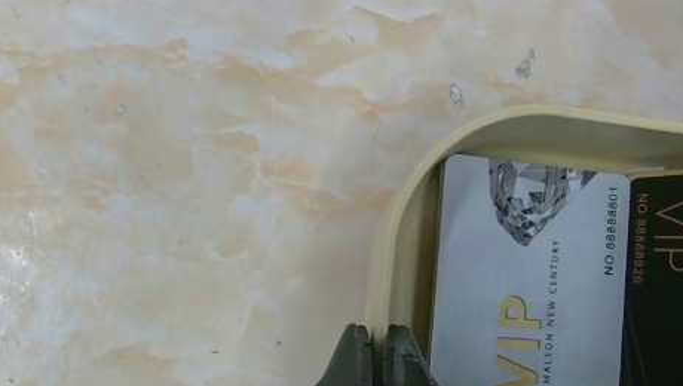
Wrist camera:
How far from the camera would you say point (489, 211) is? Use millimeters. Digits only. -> 169
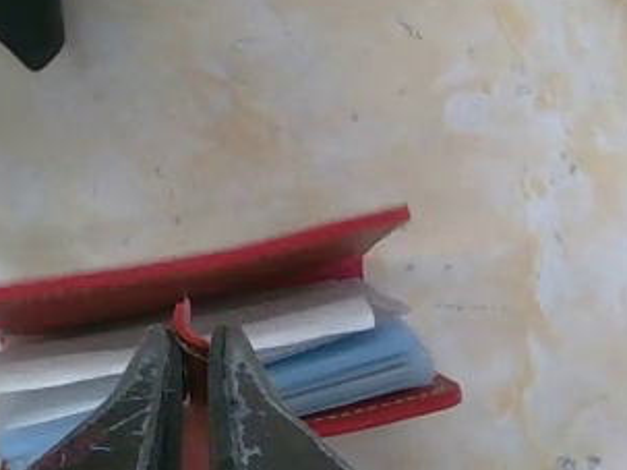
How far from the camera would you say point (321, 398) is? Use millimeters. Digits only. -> 190
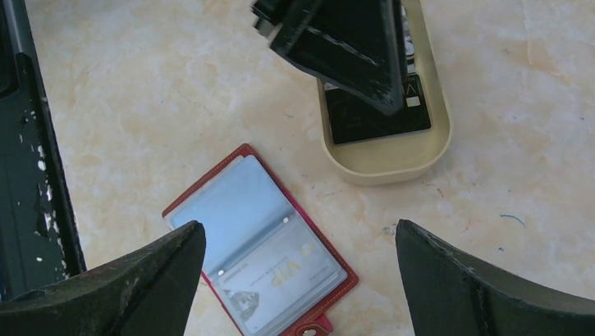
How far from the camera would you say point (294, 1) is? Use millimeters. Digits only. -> 182
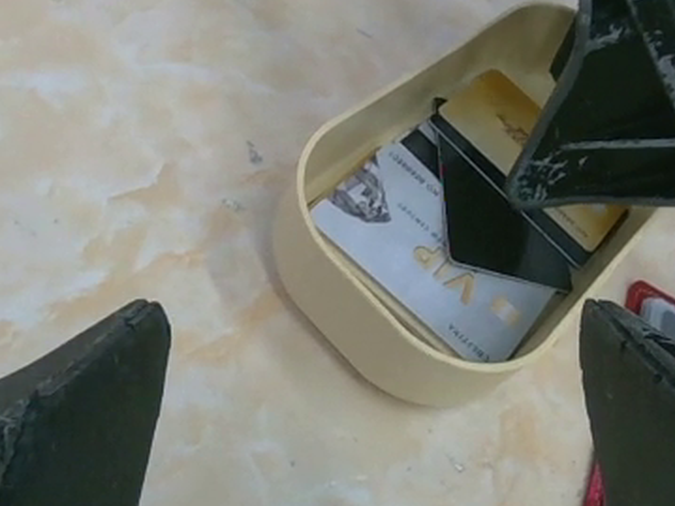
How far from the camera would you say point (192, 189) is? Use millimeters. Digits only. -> 291
